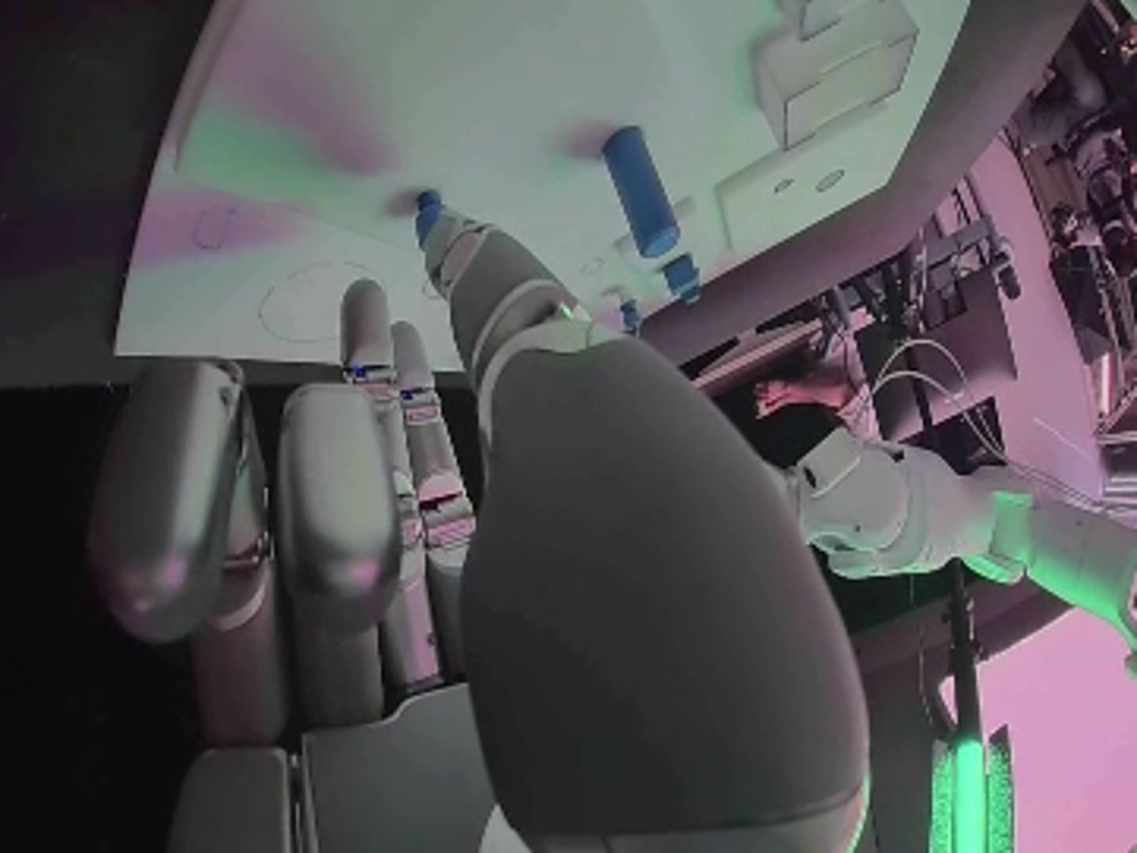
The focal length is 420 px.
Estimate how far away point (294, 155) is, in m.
0.107
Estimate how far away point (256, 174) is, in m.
0.106
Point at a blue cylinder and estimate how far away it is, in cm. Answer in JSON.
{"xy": [653, 225], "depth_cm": 13.2}
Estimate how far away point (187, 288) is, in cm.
13.9
